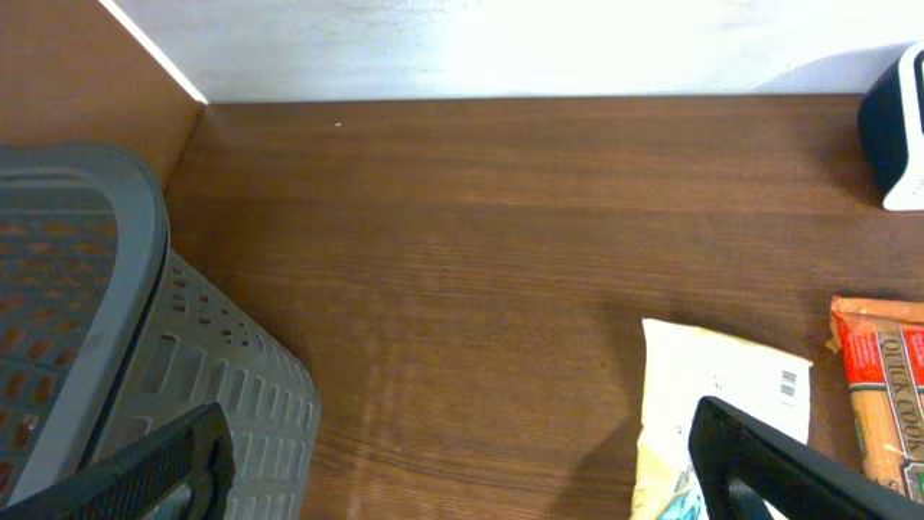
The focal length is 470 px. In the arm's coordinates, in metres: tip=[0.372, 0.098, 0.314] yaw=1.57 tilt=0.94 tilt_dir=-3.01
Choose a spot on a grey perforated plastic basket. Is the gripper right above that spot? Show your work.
Grey perforated plastic basket: at (110, 305)
Where the gripper would land: (528, 482)
Offset right in the image ≈ -0.137 m
Offset up in the image ≈ 0.048 m
Image right, in the arm's axes = (cos(yaw), sin(yaw)) = (cos(1.57), sin(1.57)) = (0.001, 1.000)
Image up, in the arm's axes = (-sin(yaw), cos(yaw)) = (-1.000, 0.001)
Move = offset right × image right + offset up × image up = -0.137 × (0.001, 1.000) + 0.048 × (-1.000, 0.001) = (-0.048, -0.137) m
New position = tip + move = (0.372, 0.098) + (-0.048, -0.137) = (0.324, -0.039) m
Distance to move = √((-0.048)² + (-0.137)²) = 0.145 m
Lined up (within 0.02 m)? 0.145 ≥ 0.02, so no
